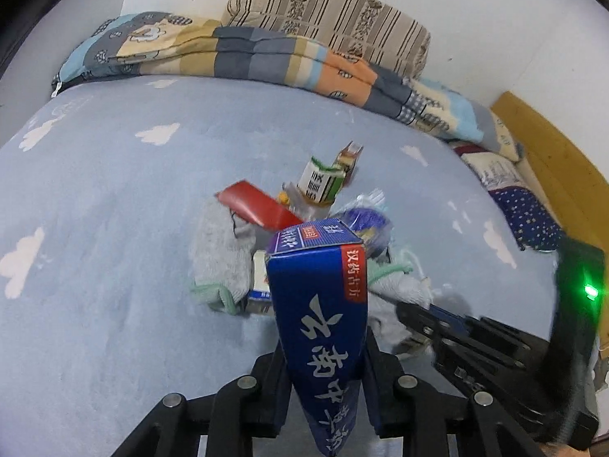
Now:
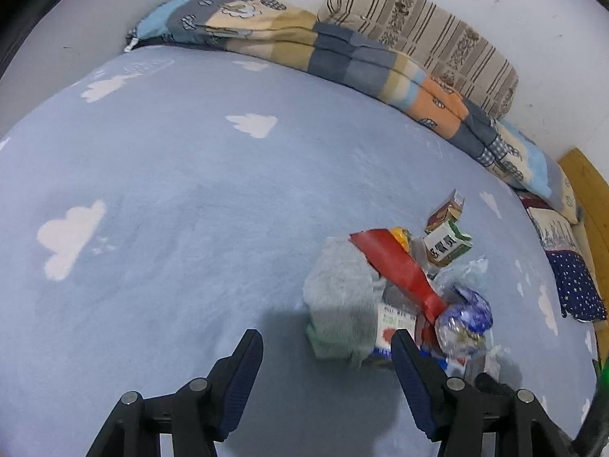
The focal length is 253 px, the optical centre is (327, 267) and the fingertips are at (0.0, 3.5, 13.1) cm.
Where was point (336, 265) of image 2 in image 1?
[205, 222]
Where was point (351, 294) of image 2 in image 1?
[218, 243]
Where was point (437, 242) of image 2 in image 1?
[308, 182]
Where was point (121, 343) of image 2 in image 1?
[59, 329]
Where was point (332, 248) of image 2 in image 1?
[204, 209]
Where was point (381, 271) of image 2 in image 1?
[245, 218]
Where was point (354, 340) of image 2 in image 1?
[226, 283]
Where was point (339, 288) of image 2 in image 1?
[208, 241]
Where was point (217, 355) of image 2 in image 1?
[127, 322]
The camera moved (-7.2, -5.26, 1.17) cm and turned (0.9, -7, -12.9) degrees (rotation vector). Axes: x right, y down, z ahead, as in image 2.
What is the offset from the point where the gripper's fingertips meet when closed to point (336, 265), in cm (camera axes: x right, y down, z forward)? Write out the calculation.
In image 1: (205, 222)
Lens distortion: too large to triangulate
Depth by eye ≈ 18.8 cm
Right of the camera = (x - centre x) × depth / focal length = (336 - 327) × 18.8 / 253 = 0.7 cm
Down from the camera = (y - centre y) × depth / focal length = (265 - 267) × 18.8 / 253 = -0.1 cm
Offset = (right, down, depth) - fingertips = (0.7, -0.1, 18.8) - (0.0, 3.5, 13.1) = (0.7, -3.6, 5.7) cm
Would closing now pinch that exact spot? no
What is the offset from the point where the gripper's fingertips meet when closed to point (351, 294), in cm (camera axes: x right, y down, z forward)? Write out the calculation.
In image 1: (218, 243)
Lens distortion: too large to triangulate
Depth by eye ≈ 17.8 cm
Right of the camera = (x - centre x) × depth / focal length = (351 - 327) × 17.8 / 253 = 1.7 cm
Down from the camera = (y - centre y) × depth / focal length = (294 - 267) × 17.8 / 253 = 1.9 cm
Offset = (right, down, depth) - fingertips = (1.7, 1.9, 17.8) - (0.0, 3.5, 13.1) = (1.7, -1.6, 4.7) cm
Would closing now pinch that exact spot? no
